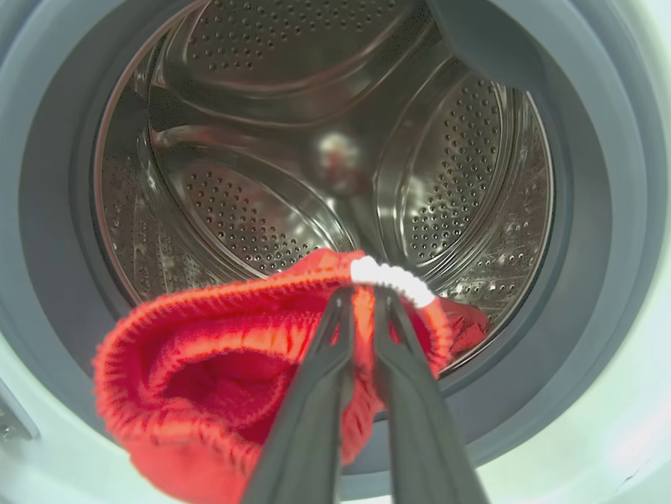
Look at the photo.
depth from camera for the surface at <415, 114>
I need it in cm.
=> 43.5
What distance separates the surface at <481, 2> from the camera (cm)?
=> 11.7
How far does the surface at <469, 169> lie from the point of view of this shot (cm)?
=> 44.9
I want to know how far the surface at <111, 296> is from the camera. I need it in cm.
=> 24.1
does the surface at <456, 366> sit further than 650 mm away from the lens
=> No.
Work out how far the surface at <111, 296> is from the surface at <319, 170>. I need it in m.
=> 0.328
